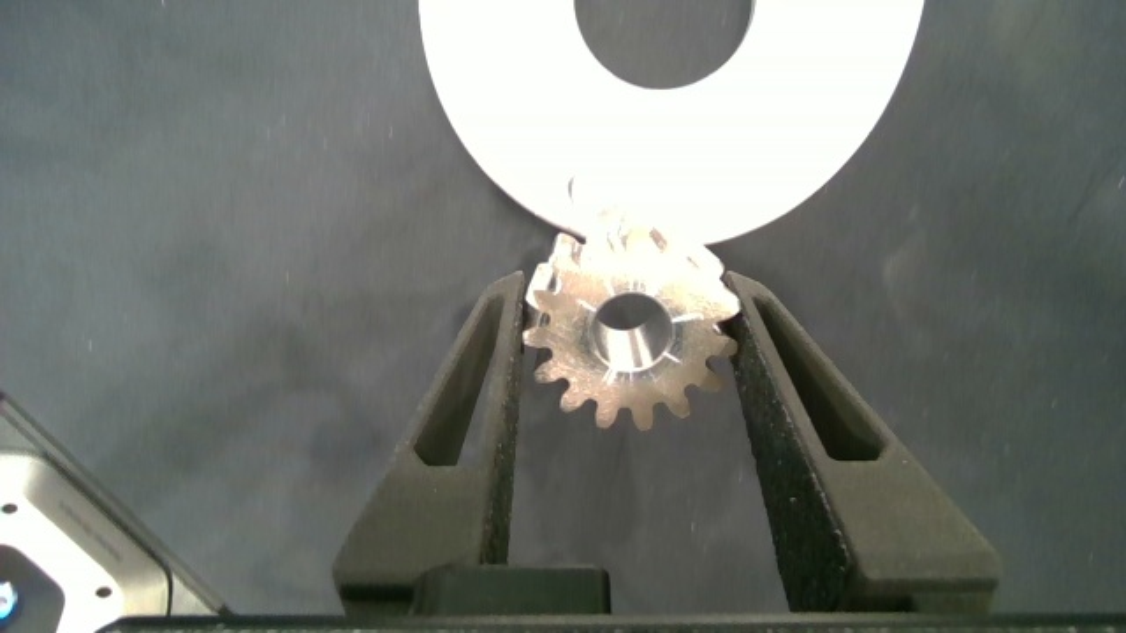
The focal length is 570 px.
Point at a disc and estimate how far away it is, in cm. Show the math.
Position in the image: (706, 155)
Endpoints: (451, 122), (875, 122)
Apparent size = 875 − 451 = 424 px
True size ≈ 12.0 cm
Distance = focal length × true size / apparent size = 570 × 12.0 / 424 = 16.1 cm
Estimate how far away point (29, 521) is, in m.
0.29
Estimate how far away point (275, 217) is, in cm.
18.8
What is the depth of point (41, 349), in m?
0.21
